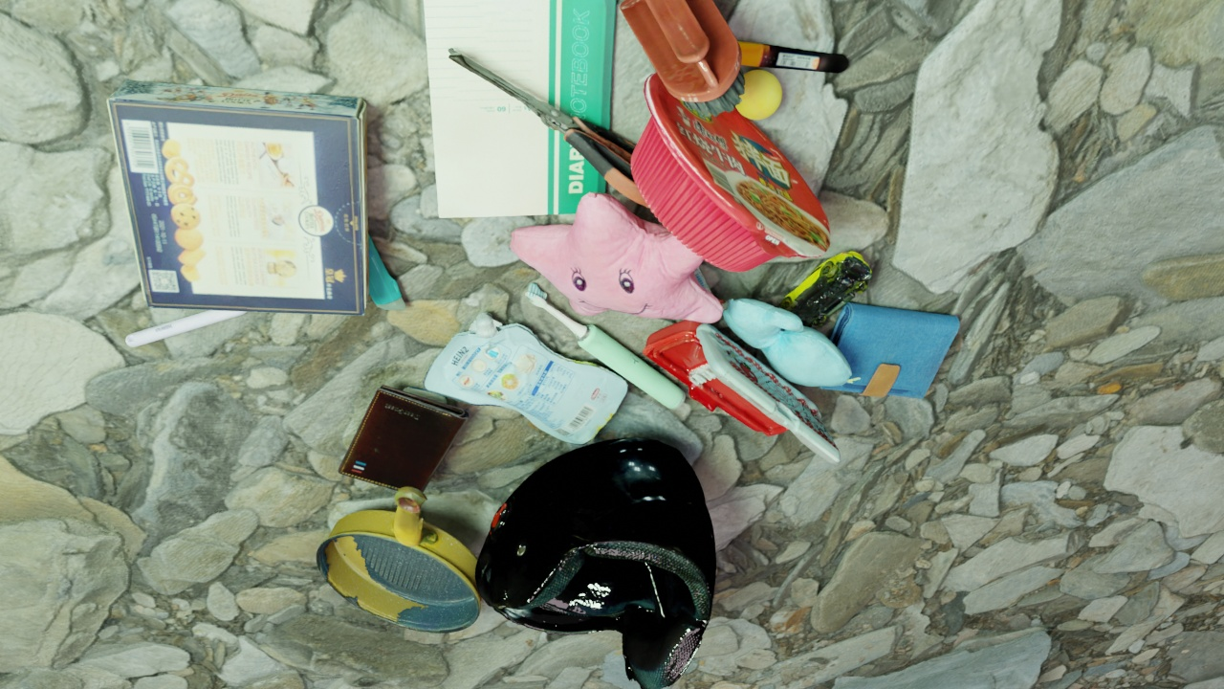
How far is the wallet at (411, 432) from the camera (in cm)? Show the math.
Opposite edges: (421, 394), (376, 485)
Actual span ≈ 10.5 cm
Apparent span = √((421 - 376)² + (485 - 394)²) = 102 px
Focal length ≈ 880 px
Distance = focal length × actual span / apparent span = 880 × 10.5 / 102 = 90.6 cm
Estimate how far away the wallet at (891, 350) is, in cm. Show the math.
Opposite edges: (831, 333), (950, 348)
Actual span ≈ 12.9 cm
Apparent span = √((950 - 831)² + (348 - 333)²) = 120 px
Distance = focal length × actual span / apparent span = 880 × 12.9 / 120 = 94.6 cm
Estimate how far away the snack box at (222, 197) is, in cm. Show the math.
Opposite edges: (125, 194), (366, 194)
Actual span ≈ 19.7 cm
Apparent span = 366 - 125 = 241 px
Distance = focal length × actual span / apparent span = 880 × 19.7 / 241 = 71.9 cm
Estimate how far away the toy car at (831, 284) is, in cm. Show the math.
Opposite edges: (789, 311), (860, 253)
Actual span ≈ 9.2 cm
Apparent span = √((860 - 789)² + (311 - 253)²) = 92 px
Distance = focal length × actual span / apparent span = 880 × 9.2 / 92 = 88.0 cm
